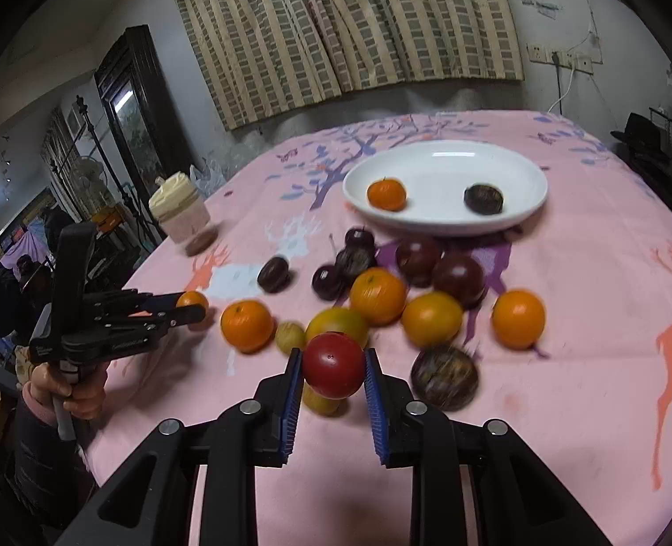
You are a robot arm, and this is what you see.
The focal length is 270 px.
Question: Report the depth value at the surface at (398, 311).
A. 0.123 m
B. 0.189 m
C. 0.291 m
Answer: B. 0.189 m

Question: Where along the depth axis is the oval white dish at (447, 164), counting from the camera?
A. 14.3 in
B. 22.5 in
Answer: A. 14.3 in

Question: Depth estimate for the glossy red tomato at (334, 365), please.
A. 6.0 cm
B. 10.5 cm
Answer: B. 10.5 cm

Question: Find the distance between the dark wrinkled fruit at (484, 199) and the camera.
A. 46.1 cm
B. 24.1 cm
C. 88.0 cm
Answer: B. 24.1 cm

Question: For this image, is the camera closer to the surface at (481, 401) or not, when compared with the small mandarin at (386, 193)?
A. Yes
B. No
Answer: A. Yes

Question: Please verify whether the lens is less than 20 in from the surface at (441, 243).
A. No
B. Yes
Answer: B. Yes

